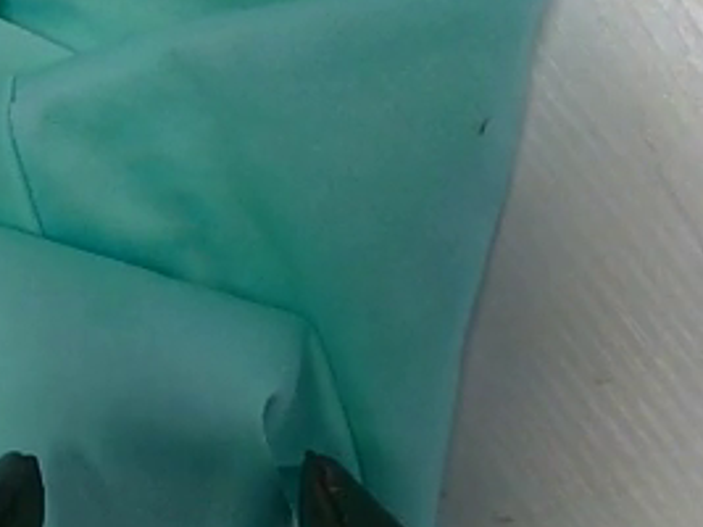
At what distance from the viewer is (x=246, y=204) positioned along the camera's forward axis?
0.17m

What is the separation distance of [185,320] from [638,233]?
0.242 feet

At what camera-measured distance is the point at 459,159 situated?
0.17m

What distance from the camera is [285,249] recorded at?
173 mm

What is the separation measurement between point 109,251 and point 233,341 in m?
0.03

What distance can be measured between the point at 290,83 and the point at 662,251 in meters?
0.06

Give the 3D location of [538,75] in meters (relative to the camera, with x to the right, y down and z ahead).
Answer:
(0.029, -0.030, 0.173)

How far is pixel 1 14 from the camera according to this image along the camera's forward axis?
0.19 meters

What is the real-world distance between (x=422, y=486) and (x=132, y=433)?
0.05 meters

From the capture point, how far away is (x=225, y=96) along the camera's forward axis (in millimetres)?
167

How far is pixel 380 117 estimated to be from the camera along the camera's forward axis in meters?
0.17

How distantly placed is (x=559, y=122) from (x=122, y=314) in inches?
3.05

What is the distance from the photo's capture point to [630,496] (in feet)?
0.58

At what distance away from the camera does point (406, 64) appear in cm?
16.6

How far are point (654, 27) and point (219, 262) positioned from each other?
0.08 m

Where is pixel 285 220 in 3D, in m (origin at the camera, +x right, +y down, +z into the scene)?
(-0.011, -0.007, 0.171)

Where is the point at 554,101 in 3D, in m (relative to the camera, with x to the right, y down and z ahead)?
(0.032, -0.025, 0.173)

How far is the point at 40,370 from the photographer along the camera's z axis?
0.564 feet
